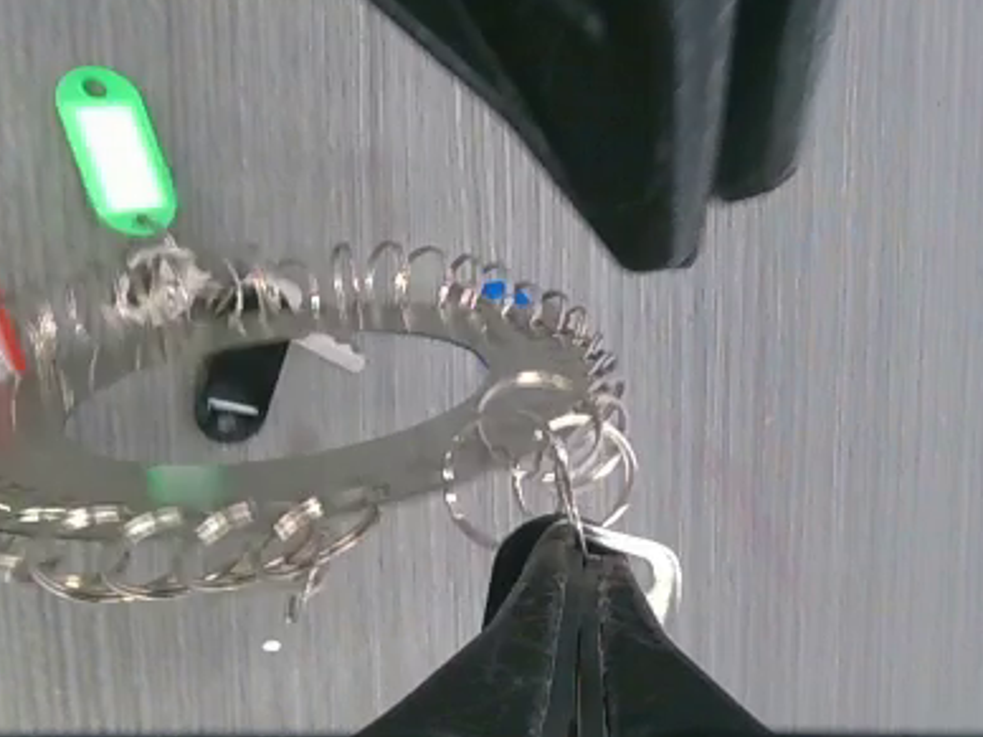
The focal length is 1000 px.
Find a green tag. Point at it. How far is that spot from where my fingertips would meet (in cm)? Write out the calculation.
Where the fingertips would meet: pixel (578, 569), depth ≈ 14.9 cm
Green tag: pixel (122, 165), depth ≈ 27.1 cm
Ahead = object depth − fingertip depth = 27.1 − 14.9 = 12.2 cm
Right of the fingertips ≈ -12.8 cm
Down from the fingertips ≈ -9.6 cm
Straight-line distance = √(ahead² + right² + down²) = √(12.2² + (-12.8)² + (-9.6)²) = 20.1 cm
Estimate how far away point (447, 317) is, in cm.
34.9
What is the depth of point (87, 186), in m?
0.27
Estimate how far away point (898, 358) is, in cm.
53.8
